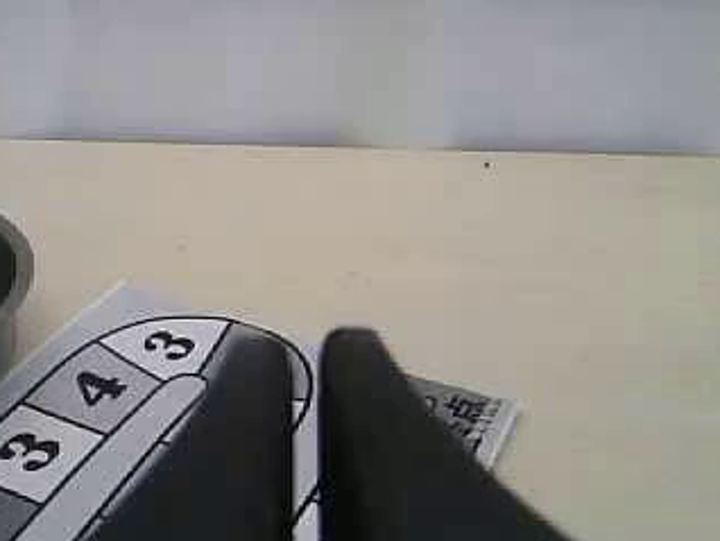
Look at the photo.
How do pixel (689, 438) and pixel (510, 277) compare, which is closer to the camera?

pixel (689, 438)

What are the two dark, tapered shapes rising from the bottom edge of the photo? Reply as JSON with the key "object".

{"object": "gripper fingers"}

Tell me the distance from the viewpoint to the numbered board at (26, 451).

17.8 in

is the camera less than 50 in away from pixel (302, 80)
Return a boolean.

true

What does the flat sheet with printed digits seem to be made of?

Paper or thin card

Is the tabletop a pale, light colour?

Yes, the tabletop is a pale beige colour.

